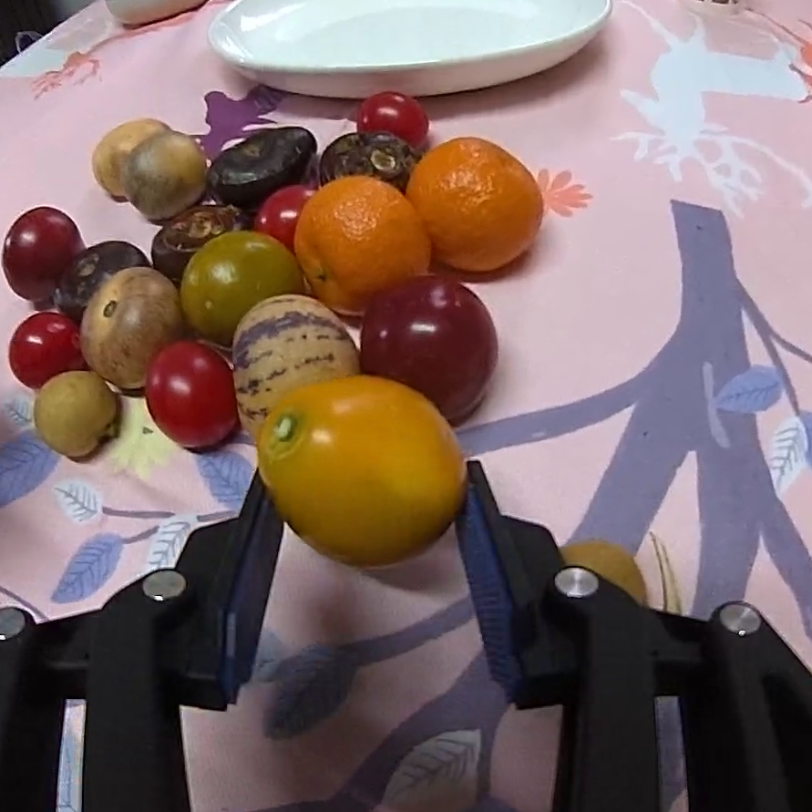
In standard image coordinates, where y grows downward, which of the yellow tomato at x=362, y=467 or the striped melon fruit at x=291, y=344 has the smaller y value?
=> The striped melon fruit.
Cropping away the upper part of the picture bit by bit, which of the striped melon fruit at x=291, y=344 or the small tan fruit at x=129, y=135 is the last to remain?
=> The striped melon fruit.
If the image were flipped horizontally, which would be further left, the small tan fruit at x=129, y=135 or the orange fruit at x=478, y=200?
=> The orange fruit.
A puck slides from the small tan fruit at x=129, y=135 horizontally toward the right border of the image. Will it go over the image's central vertical line?
=> Yes.
If the image were flipped so that left becomes right, which side of the striped melon fruit at x=291, y=344 would the orange fruit at x=478, y=200 be on, left or right?
=> Left.
